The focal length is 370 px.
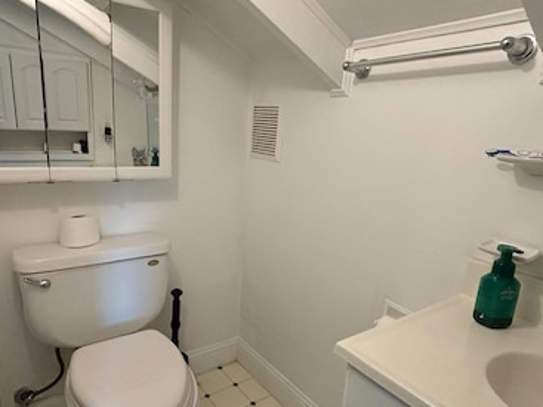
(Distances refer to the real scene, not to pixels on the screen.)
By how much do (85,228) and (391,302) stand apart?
3.57ft

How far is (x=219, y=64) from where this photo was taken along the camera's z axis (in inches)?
63.0

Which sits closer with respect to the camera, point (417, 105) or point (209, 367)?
point (417, 105)

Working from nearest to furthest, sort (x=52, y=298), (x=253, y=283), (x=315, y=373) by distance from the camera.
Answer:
(x=52, y=298), (x=315, y=373), (x=253, y=283)

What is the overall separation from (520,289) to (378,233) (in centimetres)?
42

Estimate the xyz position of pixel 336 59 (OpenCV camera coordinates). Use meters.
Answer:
(0.21, -0.46, 1.25)

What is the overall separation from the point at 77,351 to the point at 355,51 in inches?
53.6

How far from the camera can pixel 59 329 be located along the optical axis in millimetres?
1262

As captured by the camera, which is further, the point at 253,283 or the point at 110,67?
the point at 253,283

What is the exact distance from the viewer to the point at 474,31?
3.10 feet

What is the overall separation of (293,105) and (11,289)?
1243 millimetres

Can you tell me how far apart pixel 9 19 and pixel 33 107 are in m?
0.24

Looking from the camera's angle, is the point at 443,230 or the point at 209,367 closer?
the point at 443,230

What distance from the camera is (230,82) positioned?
5.39 ft

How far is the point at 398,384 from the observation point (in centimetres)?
62

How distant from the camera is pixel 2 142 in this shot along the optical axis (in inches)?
44.7

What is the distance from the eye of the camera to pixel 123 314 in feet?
4.53

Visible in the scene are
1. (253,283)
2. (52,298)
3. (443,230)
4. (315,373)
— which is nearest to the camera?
(443,230)

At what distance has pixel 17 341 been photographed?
4.40 feet

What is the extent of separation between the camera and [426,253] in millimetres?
1087

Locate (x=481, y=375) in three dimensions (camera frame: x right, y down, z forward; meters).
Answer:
(0.39, 0.32, 0.67)

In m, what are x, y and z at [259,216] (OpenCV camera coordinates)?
(-0.06, 0.07, 1.72)

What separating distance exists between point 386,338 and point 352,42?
0.94m
